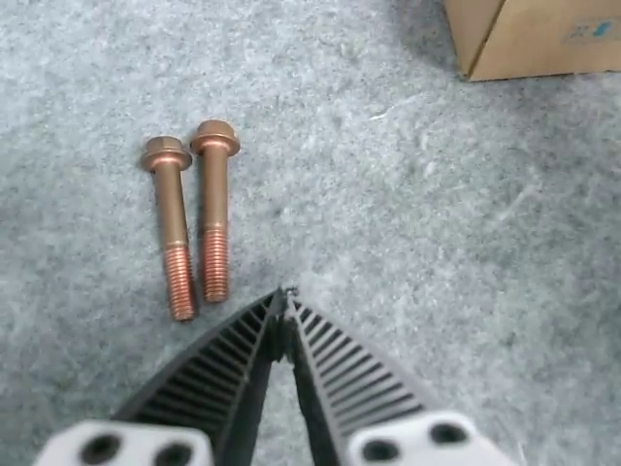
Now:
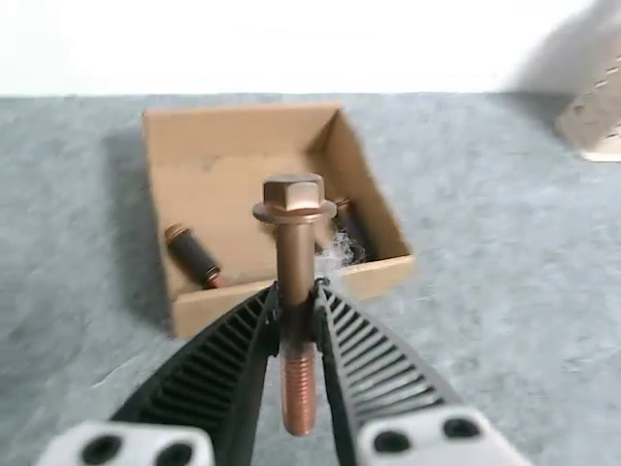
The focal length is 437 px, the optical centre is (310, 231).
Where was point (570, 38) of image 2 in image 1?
out of view
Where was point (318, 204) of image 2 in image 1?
moved
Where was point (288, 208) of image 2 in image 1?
moved
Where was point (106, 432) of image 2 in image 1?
on the gripper
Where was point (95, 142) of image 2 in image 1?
out of view
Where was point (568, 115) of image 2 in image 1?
out of view
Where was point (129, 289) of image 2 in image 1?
[405, 17]
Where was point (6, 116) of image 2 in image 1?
out of view
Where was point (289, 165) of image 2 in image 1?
out of view
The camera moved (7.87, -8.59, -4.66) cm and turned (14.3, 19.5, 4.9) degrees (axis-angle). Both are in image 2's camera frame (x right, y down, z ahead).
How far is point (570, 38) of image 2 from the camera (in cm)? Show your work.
Same point in image 1: out of view, so can't triangulate
Depth ≈ 49.2 cm
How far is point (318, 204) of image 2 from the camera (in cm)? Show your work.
Same point in image 1: it moved, so can't triangulate
Depth ≈ 10.7 cm
